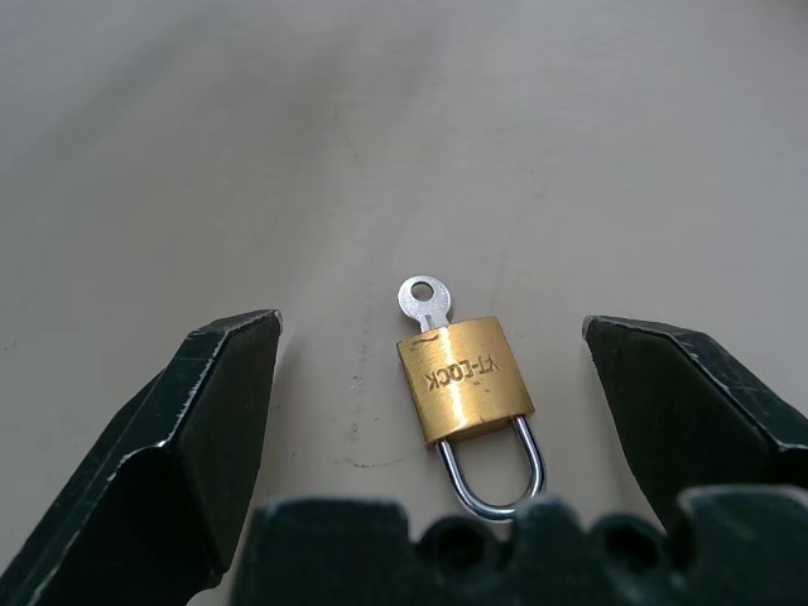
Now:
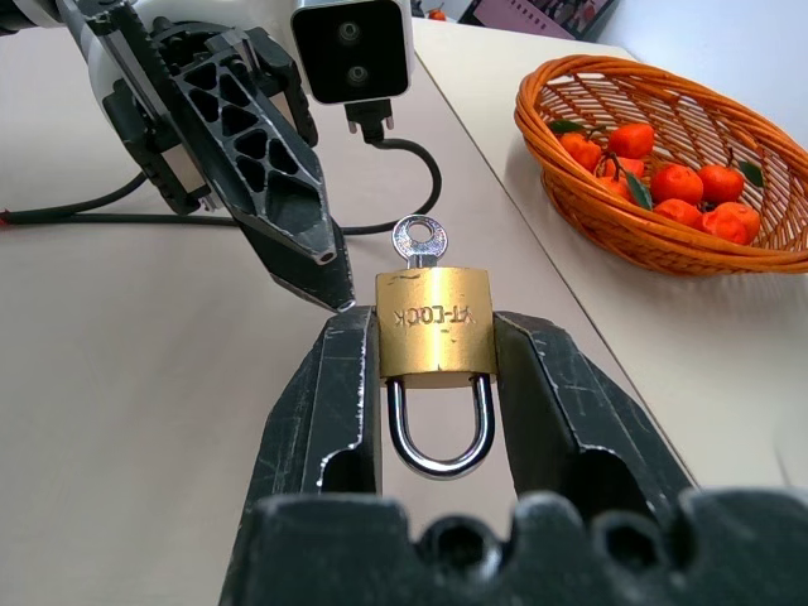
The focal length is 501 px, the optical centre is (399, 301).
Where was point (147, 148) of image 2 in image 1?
moved
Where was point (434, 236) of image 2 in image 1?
moved
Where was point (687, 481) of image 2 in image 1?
on the gripper
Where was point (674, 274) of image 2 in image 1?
out of view
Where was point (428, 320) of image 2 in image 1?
moved
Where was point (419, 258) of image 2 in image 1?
moved
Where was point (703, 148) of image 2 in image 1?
out of view
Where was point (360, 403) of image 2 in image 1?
on the gripper
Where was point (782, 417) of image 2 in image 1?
out of view
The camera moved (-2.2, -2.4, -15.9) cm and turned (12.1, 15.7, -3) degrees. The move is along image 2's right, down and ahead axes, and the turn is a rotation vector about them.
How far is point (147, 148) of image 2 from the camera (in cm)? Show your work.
Same point in image 1: it moved, so can't triangulate
Depth ≈ 13.9 cm
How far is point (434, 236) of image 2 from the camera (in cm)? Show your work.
Same point in image 1: it moved, so can't triangulate
Depth ≈ 11.3 cm
